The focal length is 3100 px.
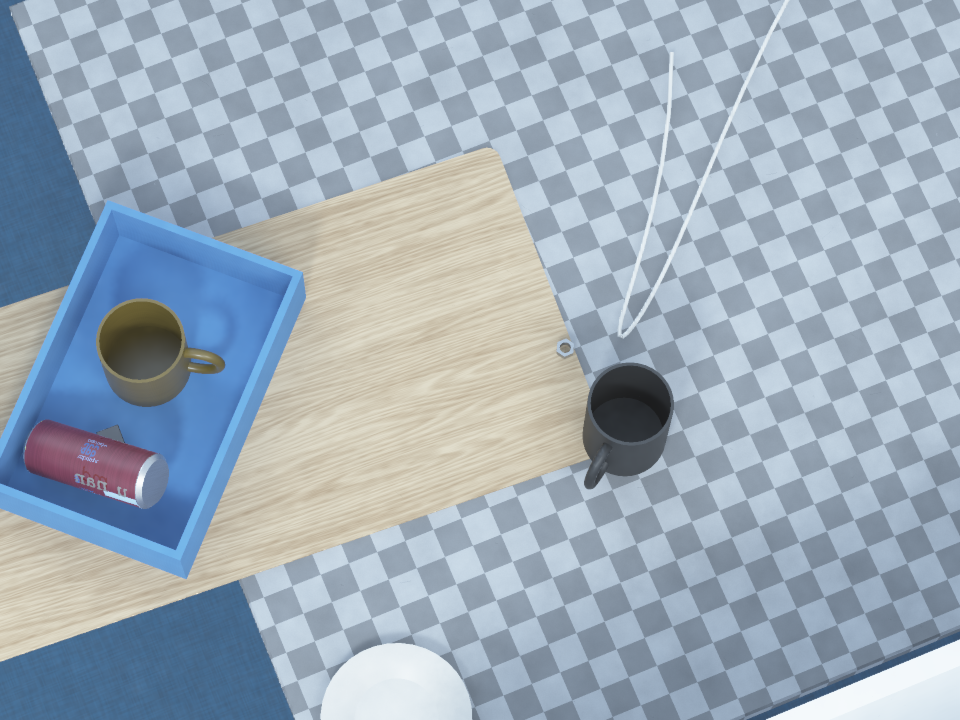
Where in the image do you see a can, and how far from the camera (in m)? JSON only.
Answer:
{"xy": [96, 463], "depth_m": 2.866}

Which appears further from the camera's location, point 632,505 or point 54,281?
point 54,281

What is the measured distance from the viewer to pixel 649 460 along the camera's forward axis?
9.577 ft

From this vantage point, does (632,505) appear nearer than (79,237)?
Yes

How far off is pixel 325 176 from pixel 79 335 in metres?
0.287

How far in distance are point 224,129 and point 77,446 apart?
37.4cm

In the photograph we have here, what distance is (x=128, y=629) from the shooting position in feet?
11.902

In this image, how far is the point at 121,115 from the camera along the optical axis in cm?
305.7

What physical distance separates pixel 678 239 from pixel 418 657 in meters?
0.487

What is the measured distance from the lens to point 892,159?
3052 mm

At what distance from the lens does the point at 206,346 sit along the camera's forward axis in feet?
9.778

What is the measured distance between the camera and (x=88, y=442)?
2.880 metres

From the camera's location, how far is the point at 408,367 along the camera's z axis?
297.9 cm

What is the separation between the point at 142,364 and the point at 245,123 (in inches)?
10.58

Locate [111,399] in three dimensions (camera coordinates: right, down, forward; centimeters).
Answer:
(-35.2, 3.8, 296.3)

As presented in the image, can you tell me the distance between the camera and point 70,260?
3.764 metres

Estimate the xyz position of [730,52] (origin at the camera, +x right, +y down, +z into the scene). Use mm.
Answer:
(249, -306, 3085)
